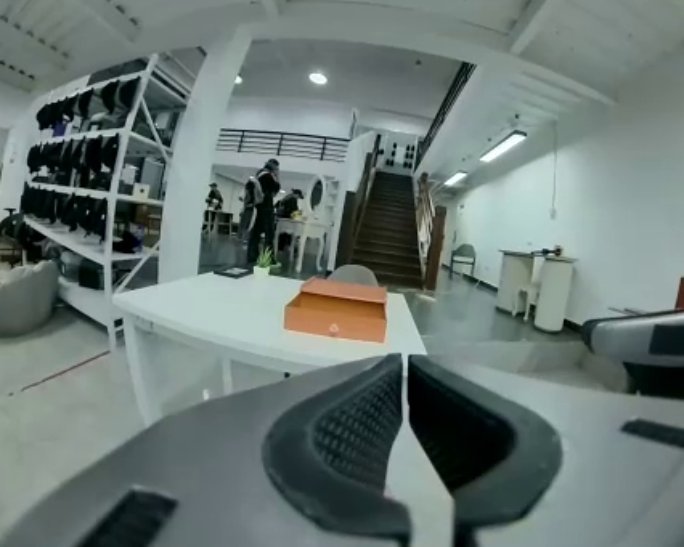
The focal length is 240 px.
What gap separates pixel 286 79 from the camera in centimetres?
599.8

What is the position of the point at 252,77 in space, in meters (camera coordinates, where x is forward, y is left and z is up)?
(6.100, 3.084, 5.795)

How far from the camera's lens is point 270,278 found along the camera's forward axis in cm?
108.6

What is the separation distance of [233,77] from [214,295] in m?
2.10

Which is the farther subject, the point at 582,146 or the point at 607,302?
the point at 582,146

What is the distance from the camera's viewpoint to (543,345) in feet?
5.42

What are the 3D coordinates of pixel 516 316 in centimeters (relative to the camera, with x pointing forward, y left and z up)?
(235.6, -197.4, -57.6)

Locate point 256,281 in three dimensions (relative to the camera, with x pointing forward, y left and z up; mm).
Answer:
(1009, 349, -36)

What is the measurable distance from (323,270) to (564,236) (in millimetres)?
3430

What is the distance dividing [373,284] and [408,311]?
706mm

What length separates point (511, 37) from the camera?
108.5cm

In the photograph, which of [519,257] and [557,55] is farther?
[519,257]

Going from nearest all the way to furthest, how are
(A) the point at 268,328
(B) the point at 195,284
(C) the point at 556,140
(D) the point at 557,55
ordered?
(A) the point at 268,328 < (B) the point at 195,284 < (D) the point at 557,55 < (C) the point at 556,140

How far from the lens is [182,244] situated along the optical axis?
1894mm

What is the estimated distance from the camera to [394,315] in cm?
79.4

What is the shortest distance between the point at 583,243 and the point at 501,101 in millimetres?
2002

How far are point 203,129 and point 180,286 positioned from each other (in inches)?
63.82

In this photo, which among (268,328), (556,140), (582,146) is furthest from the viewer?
(556,140)

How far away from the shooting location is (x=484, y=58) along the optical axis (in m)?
1.32

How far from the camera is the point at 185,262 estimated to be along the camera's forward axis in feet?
6.39

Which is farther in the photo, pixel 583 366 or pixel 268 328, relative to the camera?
pixel 583 366

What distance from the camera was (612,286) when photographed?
4.537 ft

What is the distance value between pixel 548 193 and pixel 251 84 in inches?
327.62
